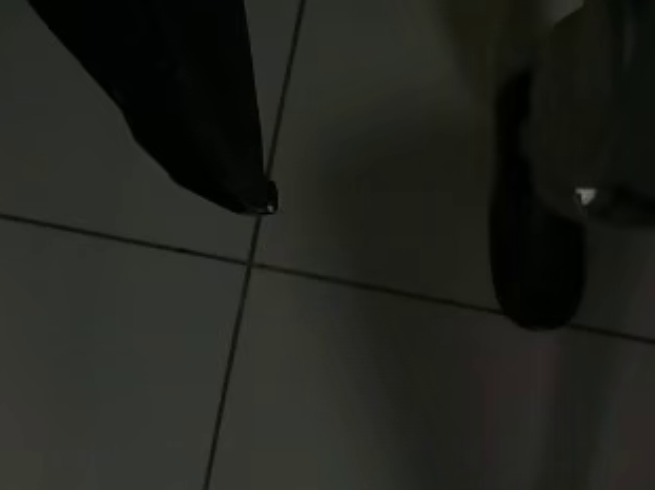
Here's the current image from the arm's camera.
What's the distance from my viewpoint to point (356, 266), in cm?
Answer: around 62.8 centimetres
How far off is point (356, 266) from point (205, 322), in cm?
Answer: around 11.8 centimetres
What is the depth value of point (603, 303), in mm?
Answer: around 607 millimetres
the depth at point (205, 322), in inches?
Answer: around 24.9 inches
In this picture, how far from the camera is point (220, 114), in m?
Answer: around 0.096 metres
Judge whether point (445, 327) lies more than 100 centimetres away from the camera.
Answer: nope
